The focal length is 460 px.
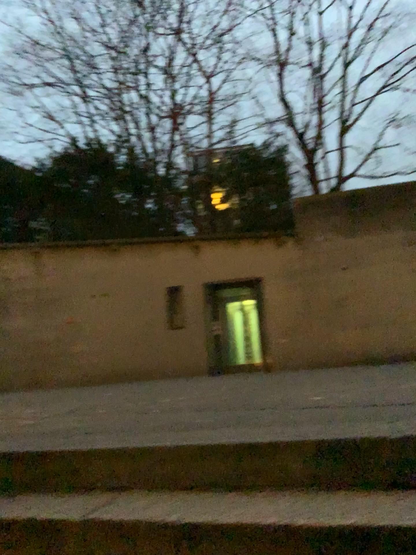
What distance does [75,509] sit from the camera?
1583 millimetres

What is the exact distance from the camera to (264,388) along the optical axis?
14.2 ft

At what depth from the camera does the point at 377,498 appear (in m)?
1.35

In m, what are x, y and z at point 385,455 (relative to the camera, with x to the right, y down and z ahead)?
(0.60, 0.62, 1.55)

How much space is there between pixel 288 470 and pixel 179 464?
41 centimetres

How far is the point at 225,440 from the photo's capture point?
5.77 feet

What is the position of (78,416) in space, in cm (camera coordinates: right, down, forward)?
(-109, 123, 393)

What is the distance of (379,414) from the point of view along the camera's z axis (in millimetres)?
1756

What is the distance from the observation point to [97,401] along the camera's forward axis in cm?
453

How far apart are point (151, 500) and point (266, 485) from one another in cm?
40

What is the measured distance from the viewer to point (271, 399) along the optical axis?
13.1 ft

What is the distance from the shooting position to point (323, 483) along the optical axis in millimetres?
1549

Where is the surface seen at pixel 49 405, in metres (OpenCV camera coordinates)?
(-1.50, 1.27, 4.41)

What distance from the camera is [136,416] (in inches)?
137

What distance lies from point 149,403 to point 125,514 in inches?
103
